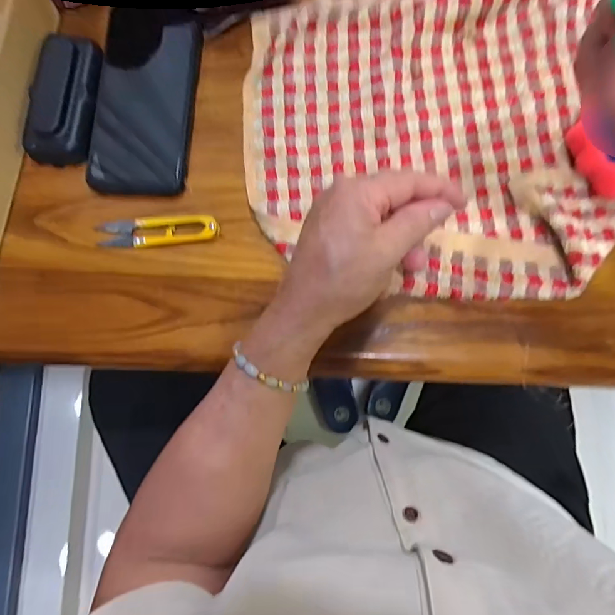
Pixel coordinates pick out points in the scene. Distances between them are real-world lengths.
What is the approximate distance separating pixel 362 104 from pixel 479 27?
0.392 feet

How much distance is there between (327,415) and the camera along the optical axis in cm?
101.3

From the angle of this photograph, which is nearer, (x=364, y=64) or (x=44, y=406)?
(x=364, y=64)

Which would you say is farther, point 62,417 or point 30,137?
point 62,417

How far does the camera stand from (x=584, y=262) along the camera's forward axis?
11.65 inches

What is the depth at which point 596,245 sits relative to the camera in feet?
0.988

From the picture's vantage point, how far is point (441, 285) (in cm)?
30.4

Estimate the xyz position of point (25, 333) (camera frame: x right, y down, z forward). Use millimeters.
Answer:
(-219, 21, 315)

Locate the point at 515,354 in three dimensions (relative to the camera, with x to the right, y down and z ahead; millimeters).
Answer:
(150, 35, 300)

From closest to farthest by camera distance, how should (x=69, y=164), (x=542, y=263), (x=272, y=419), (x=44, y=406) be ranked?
(x=272, y=419), (x=542, y=263), (x=69, y=164), (x=44, y=406)

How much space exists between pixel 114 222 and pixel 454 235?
0.267 meters

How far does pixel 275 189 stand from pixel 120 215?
0.417 feet

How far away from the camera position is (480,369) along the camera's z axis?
1.015 ft

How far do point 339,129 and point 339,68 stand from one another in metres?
0.056

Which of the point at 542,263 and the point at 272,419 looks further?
the point at 542,263

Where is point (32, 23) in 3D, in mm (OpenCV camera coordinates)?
(-222, -229, 337)

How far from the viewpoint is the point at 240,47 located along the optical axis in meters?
0.360

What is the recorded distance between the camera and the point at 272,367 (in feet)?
0.797

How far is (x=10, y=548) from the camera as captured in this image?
924mm

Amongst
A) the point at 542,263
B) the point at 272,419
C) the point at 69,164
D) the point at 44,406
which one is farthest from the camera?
the point at 44,406

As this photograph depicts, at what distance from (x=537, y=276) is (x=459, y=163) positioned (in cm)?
10.5

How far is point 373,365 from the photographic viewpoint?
31.6 cm

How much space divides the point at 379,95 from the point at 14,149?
297mm
